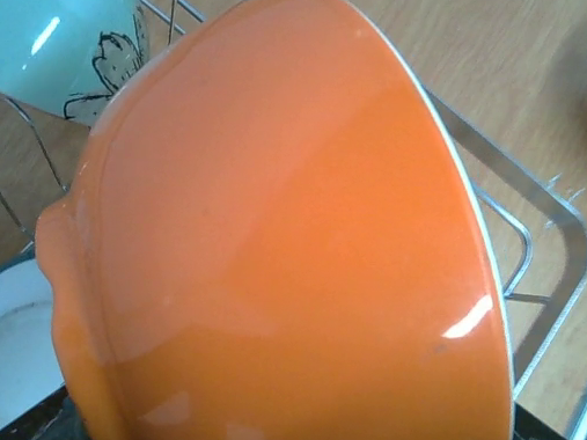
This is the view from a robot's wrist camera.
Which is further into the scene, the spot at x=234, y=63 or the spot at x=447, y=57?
the spot at x=447, y=57
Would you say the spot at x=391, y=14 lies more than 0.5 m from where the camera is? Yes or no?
no
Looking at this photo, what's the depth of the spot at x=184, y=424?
around 0.059 m
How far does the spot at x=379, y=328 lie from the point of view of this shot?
around 0.053 m
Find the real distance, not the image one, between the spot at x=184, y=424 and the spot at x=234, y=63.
around 0.049 m
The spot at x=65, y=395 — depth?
around 0.067 m
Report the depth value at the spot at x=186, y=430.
around 0.059 m
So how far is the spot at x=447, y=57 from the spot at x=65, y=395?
around 0.339 m
